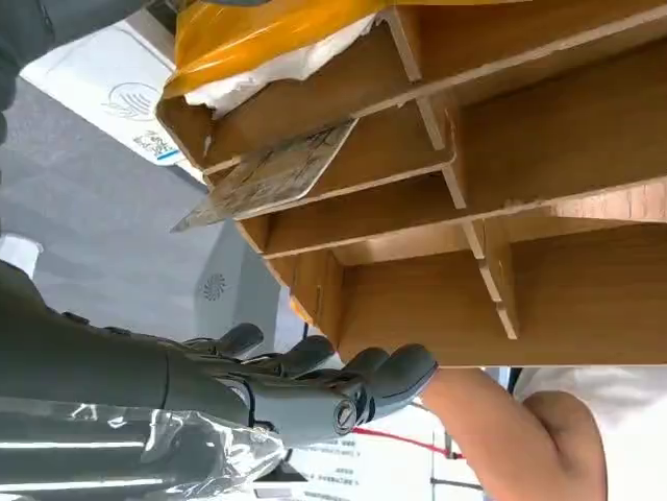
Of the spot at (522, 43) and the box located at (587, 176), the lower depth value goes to the spot at (522, 43).
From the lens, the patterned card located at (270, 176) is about 145 mm away.
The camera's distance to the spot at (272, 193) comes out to 130 mm.
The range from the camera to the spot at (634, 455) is 595 mm.
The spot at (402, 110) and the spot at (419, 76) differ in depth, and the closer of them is the spot at (419, 76).
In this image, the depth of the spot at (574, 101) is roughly 165 mm.
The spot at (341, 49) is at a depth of 159 mm.
